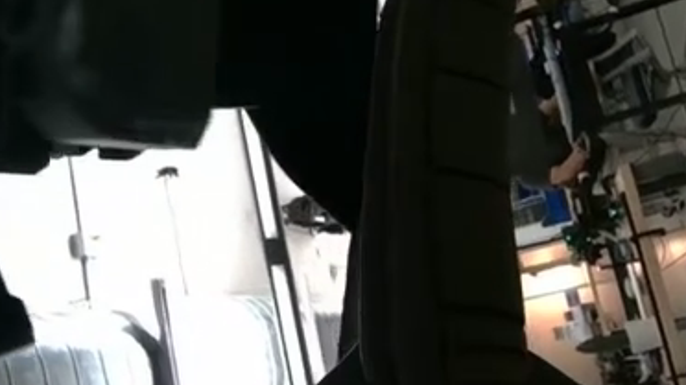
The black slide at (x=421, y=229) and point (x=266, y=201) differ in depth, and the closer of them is the black slide at (x=421, y=229).
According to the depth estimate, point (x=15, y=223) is 2.41 metres from the camera.
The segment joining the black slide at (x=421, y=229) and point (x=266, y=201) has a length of 2.78 metres.
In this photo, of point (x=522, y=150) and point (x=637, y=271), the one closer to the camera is point (x=637, y=271).
